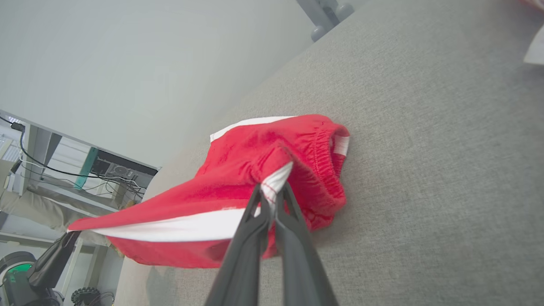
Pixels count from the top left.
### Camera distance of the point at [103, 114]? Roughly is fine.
81 centimeters

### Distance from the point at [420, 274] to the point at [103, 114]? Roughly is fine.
101 centimeters

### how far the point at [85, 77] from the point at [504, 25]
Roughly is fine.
94 centimeters

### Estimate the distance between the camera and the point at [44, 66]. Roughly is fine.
66 centimeters

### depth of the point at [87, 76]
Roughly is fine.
69 centimeters

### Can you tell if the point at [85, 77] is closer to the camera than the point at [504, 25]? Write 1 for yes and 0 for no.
0

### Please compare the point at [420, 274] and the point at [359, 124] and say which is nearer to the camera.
the point at [420, 274]

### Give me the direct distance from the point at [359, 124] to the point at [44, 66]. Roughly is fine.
93 centimeters

